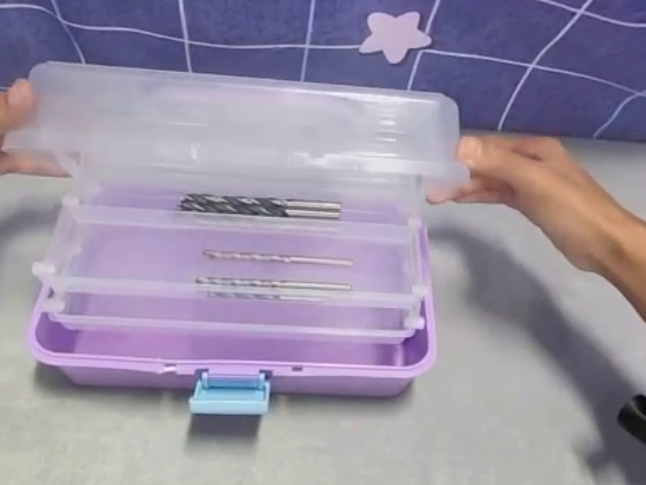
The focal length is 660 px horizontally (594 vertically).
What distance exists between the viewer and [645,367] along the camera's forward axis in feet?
1.70

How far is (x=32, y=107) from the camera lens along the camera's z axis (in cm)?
35.5

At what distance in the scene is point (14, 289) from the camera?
1.737 ft

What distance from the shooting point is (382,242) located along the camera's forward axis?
44.8 cm

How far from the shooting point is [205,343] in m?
0.49

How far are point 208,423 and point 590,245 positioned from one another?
29.4cm

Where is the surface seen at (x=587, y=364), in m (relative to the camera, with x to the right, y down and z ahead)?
(0.213, 0.108, 0.520)

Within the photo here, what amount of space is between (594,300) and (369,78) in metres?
0.30

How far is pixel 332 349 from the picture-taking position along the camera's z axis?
49.2 centimetres

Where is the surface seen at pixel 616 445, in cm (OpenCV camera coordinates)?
(21.8, 16.7, 48.1)

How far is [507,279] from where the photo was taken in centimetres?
56.7

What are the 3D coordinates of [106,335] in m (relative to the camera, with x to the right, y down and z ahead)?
(-0.159, 0.076, 0.499)

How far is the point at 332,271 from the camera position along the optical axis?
42.9cm

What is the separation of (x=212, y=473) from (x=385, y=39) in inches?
16.33

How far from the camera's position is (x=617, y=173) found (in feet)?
2.16
